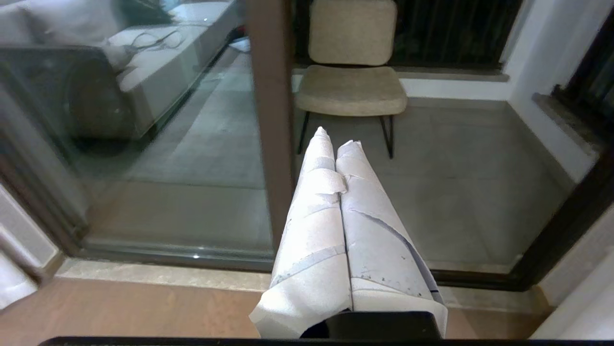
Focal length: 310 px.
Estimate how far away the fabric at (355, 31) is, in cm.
194.8
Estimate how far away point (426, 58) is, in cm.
223.1
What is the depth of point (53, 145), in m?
0.958
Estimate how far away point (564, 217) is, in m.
1.002
